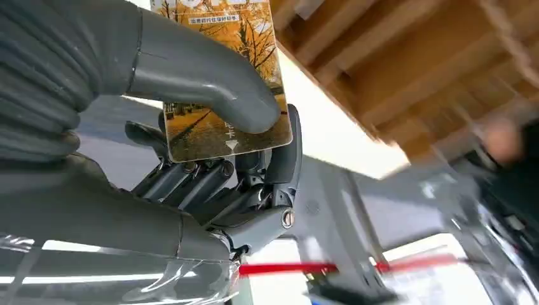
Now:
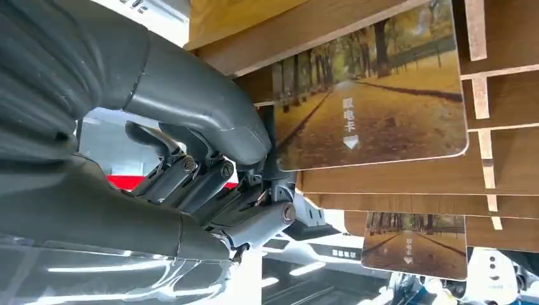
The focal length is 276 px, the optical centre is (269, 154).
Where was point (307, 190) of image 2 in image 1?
[358, 112]
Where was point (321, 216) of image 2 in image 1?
[378, 281]
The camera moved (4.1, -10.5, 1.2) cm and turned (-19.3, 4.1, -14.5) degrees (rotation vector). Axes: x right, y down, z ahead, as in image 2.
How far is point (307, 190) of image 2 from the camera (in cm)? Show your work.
Same point in image 1: (358, 112)
Lens distortion: small
Without the rotation = (358, 112) rotated by (19.3, -4.1, 14.5) degrees = (365, 35)
Parallax in y = 35 - 190 = -155 px
Pixels from centre = 35 - 154 = -119 px
Depth = (focal length * move down - pixels from centre * move ahead) / parallax = (276 * (-10.5) - (-119) * 1.2) / (-155) = (-2898 - (-142.8)) / (-155) = -2755.2 / (-155) = 17.8 cm
